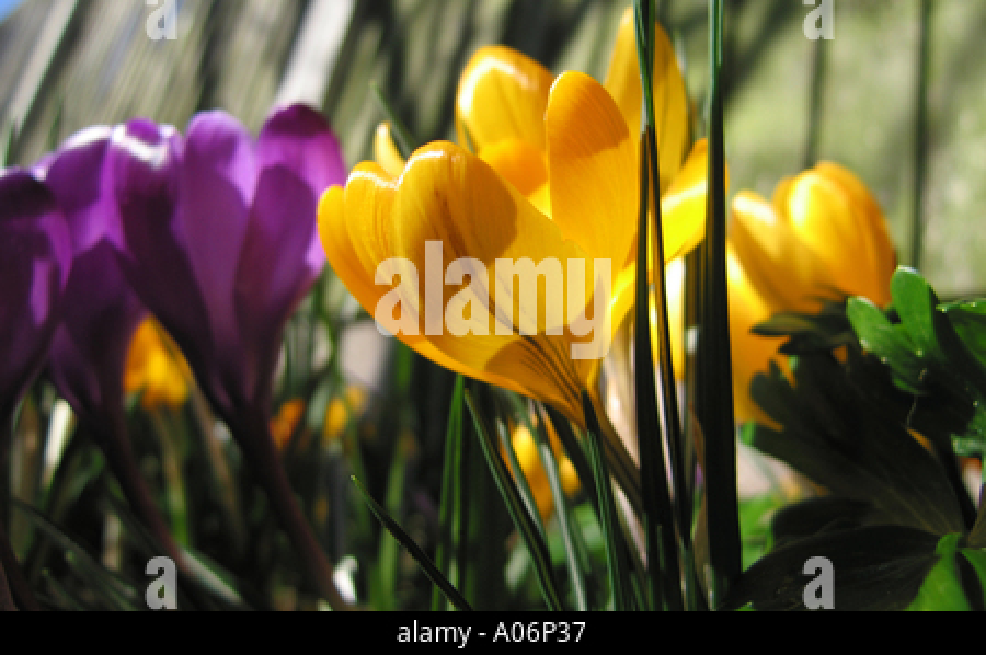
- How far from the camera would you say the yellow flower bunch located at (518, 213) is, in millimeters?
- 88 mm
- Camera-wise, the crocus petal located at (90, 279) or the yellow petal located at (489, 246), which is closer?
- the yellow petal
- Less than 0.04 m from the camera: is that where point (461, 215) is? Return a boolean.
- false
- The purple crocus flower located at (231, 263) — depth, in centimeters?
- 11.9 cm
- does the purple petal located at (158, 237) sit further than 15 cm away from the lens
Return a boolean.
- false
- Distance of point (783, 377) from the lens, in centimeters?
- 12.4 cm
